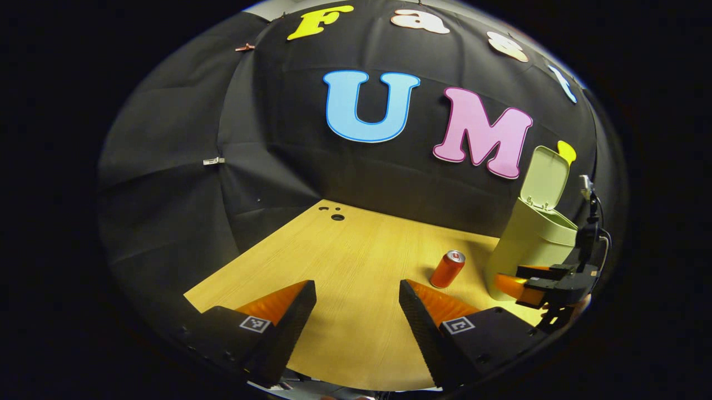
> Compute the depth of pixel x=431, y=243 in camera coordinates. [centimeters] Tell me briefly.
Pixel x=431, y=243 appears at a camera distance of 60.5 cm.
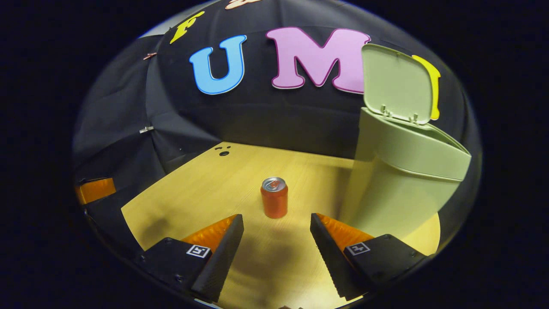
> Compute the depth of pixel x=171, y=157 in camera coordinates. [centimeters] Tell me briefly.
Pixel x=171, y=157 appears at a camera distance of 79.1 cm.
